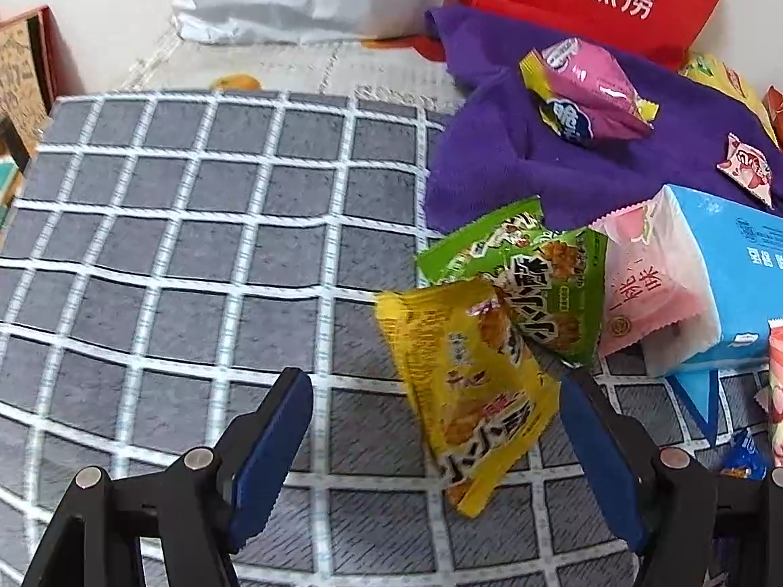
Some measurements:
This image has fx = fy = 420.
Question: Can you tell how far the yellow packet @ (482,399) is from the camera? No need to be exact.
Answer: 13 cm

Question: Can you tell how far the pink packet @ (654,268) is from the camera? No need to be exact.
Answer: 17 cm

Question: Can you tell how far the grey checked bed cover is from the camera? No need to be exact.
Answer: 17 cm

Question: What's the yellow packet @ (482,399)'s width? No need to be exact.
Answer: 5 cm

Question: What's the length of the vector from the grey checked bed cover @ (190,246) to the pink packet @ (654,268)? No need to be exact.
Answer: 22 cm

